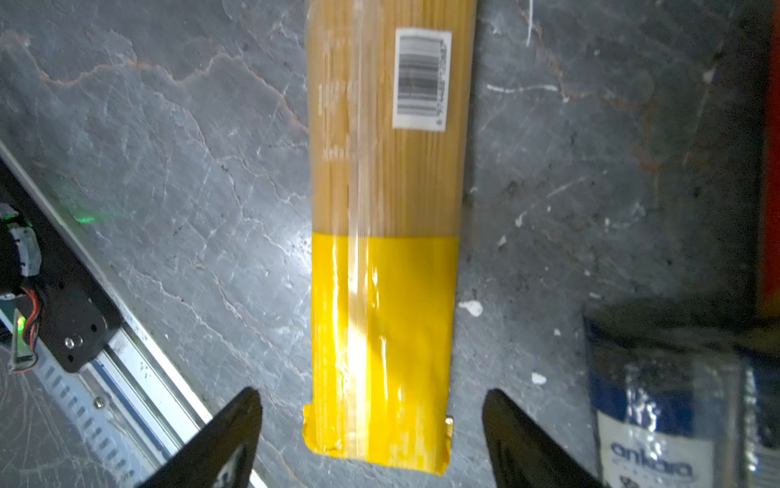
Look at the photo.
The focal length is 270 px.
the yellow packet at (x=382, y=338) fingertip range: 4.7 cm
